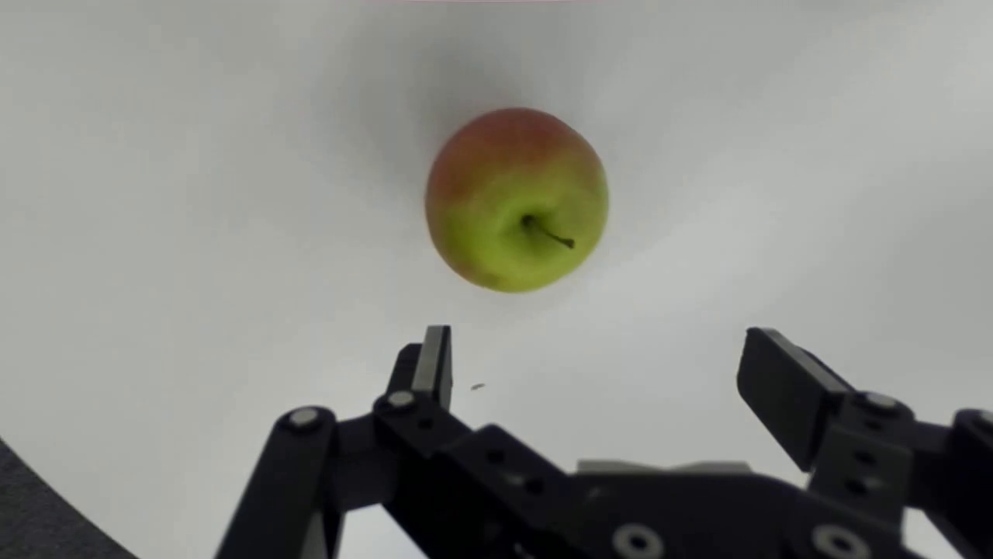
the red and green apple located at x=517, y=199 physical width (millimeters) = 63
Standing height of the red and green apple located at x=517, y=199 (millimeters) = 63
